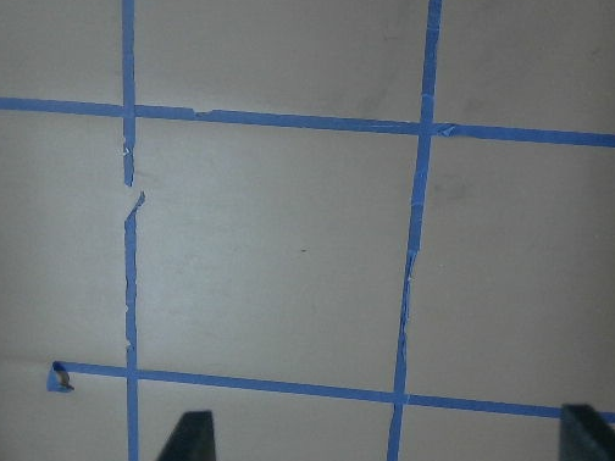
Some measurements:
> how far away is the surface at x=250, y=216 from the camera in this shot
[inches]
19.2 in
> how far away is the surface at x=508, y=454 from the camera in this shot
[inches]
19.9 in
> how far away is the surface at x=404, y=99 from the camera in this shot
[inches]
17.5 in
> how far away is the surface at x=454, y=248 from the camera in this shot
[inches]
18.4 in
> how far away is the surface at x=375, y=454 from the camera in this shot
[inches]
20.6 in
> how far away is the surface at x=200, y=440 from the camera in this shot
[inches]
5.3 in
